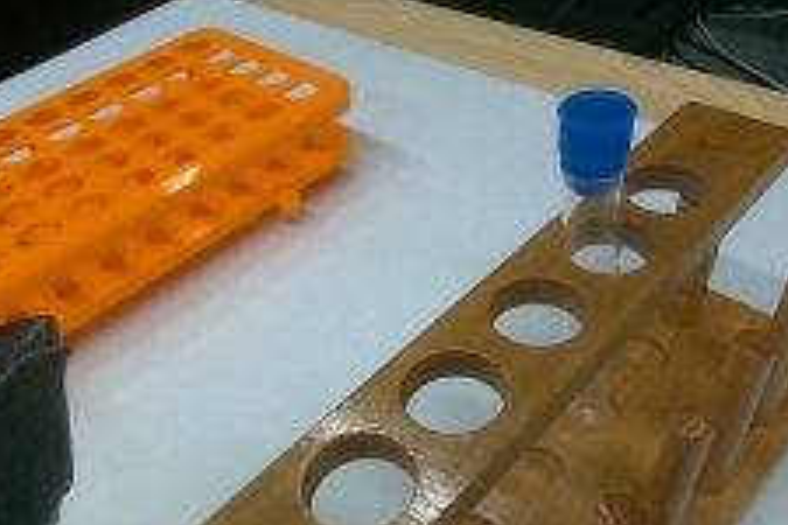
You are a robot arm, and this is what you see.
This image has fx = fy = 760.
Question: Of the two upright gridlines in a rule-of-thirds overlay, which one, right or left, is closer to the blue cap at (593, 113)?
Answer: Right.

Question: Of the two sideways gaps around the blue cap at (593, 113), is the gap to the left border the larger one?
Answer: Yes.

